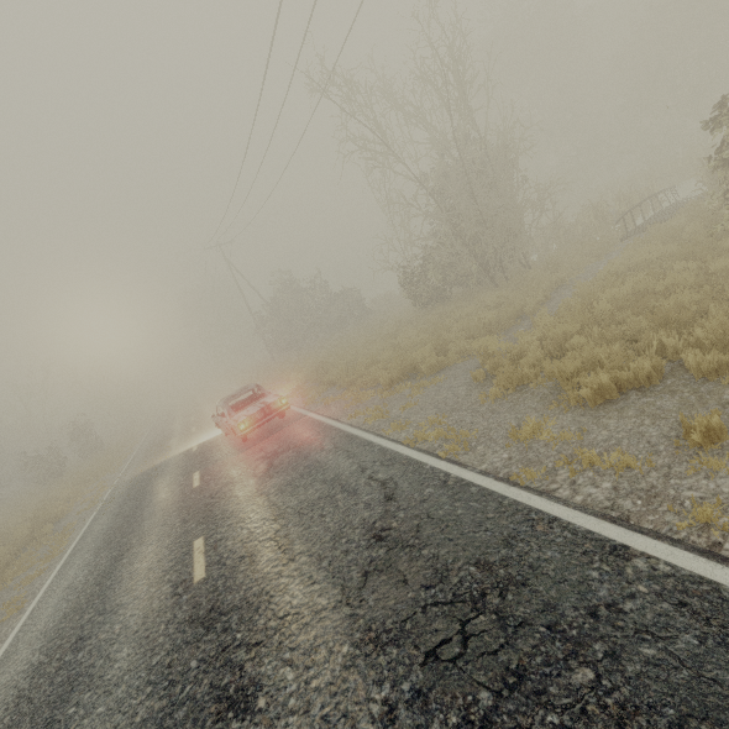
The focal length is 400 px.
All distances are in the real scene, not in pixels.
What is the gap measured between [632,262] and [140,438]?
33707mm

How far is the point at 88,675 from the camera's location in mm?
4798

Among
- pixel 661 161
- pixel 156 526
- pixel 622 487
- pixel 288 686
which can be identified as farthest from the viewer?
pixel 661 161

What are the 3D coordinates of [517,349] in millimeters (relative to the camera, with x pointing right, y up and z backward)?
(3400, 331, -8736)

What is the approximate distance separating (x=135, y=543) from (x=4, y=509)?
24.8 metres

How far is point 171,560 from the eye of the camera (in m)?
6.74

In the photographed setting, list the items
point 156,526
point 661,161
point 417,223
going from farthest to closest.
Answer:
point 417,223
point 661,161
point 156,526

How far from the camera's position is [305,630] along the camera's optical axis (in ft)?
12.4

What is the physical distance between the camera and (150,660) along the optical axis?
448 centimetres

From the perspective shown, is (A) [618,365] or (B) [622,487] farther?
(A) [618,365]

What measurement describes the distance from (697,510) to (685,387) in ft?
8.22

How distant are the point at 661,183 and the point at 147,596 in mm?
34377

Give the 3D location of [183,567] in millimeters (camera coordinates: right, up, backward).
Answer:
(-2874, -3240, -6258)

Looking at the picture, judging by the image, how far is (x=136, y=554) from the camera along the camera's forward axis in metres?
7.80

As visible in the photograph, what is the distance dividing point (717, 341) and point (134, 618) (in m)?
9.06

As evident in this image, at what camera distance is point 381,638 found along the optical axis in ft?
10.9

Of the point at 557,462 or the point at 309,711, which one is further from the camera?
the point at 557,462

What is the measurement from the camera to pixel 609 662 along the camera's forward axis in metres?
2.40

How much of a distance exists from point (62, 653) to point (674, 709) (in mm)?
7357

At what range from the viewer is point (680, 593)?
2623mm

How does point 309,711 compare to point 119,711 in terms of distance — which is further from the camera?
point 119,711
